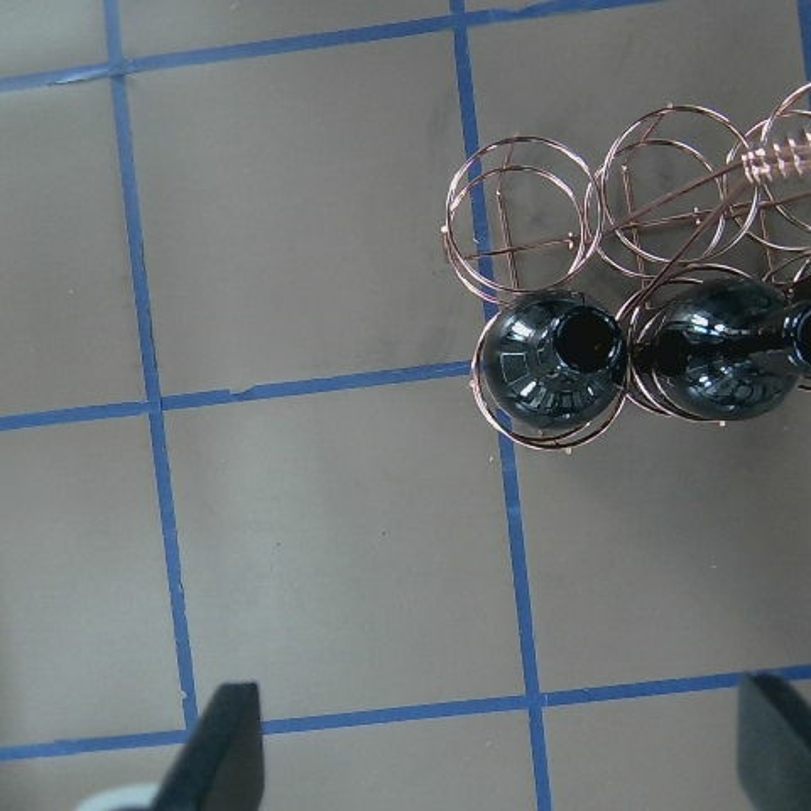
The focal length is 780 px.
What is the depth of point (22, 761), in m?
0.565
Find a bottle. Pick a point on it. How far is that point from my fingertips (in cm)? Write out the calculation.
Where the fingertips would meet: pixel (495, 694), depth ≈ 16.0 cm
Bottle: pixel (555, 353), depth ≈ 29.6 cm
Ahead = object depth − fingertip depth = 29.6 − 16.0 = 13.6 cm
Right of the fingertips ≈ 3.2 cm
Down from the fingertips ≈ -7.8 cm
Straight-line distance = √(ahead² + right² + down²) = √(13.6² + 3.2² + (-7.8)²) = 16.0 cm
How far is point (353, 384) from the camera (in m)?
0.551
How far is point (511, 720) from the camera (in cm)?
55.4
